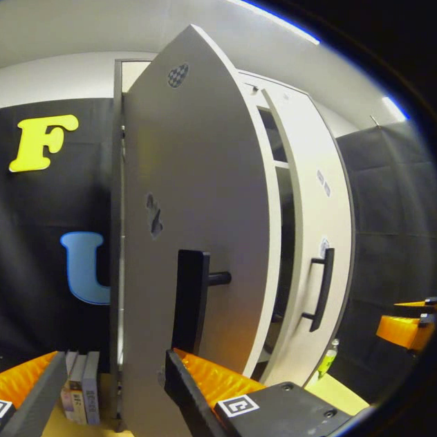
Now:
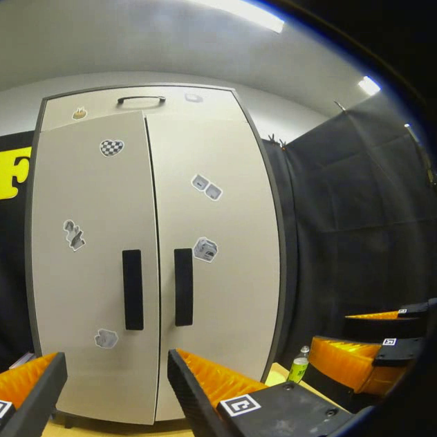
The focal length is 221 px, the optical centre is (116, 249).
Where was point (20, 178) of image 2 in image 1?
[53, 148]
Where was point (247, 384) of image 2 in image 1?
on the gripper
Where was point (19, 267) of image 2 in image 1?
[47, 249]
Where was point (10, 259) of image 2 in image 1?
[36, 240]
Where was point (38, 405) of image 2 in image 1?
on the gripper
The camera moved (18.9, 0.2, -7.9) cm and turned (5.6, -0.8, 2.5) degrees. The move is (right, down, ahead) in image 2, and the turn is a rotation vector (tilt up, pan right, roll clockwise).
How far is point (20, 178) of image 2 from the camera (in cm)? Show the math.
Same point in image 1: (53, 148)
Lens distortion: too large to triangulate
Estimated depth ≈ 100.7 cm
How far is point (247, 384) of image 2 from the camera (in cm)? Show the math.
Same point in image 1: it moves with the camera, so can't triangulate
Estimated depth ≈ 7.6 cm
